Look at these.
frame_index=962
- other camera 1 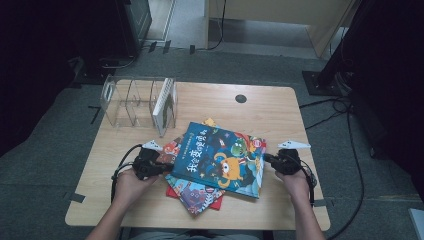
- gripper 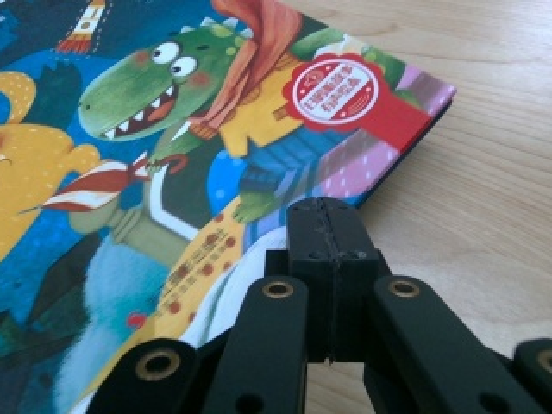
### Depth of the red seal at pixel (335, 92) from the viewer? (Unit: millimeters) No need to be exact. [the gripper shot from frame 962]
about 141 millimeters

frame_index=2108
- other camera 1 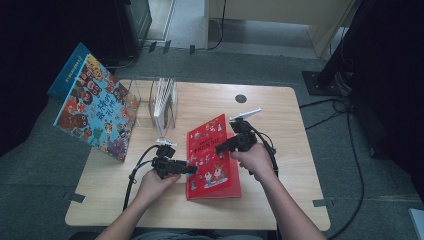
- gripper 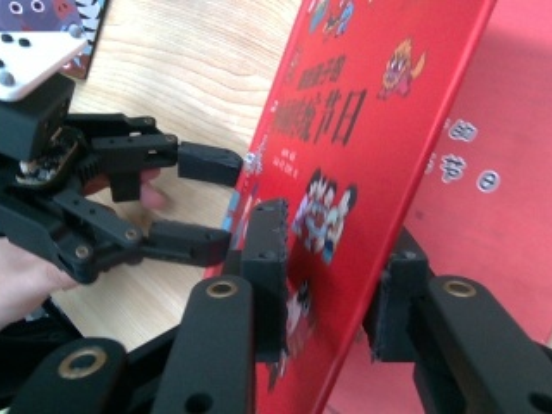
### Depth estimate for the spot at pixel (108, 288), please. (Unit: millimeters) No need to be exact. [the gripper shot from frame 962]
about 106 millimeters

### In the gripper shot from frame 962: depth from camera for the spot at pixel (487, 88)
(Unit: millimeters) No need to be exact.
about 158 millimeters

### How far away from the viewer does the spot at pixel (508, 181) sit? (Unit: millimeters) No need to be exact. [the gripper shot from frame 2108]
about 162 millimeters

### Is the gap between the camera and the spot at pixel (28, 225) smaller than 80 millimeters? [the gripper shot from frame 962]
no

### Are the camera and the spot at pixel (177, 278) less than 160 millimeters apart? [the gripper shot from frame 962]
yes

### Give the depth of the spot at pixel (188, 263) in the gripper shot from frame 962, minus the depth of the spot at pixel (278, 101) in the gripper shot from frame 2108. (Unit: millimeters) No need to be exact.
-102 millimeters

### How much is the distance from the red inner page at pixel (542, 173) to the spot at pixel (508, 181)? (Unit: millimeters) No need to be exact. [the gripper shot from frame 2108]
about 13 millimeters

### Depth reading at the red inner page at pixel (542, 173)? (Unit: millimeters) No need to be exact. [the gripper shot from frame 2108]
about 156 millimeters

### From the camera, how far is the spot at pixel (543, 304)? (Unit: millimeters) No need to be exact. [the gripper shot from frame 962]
about 117 millimeters

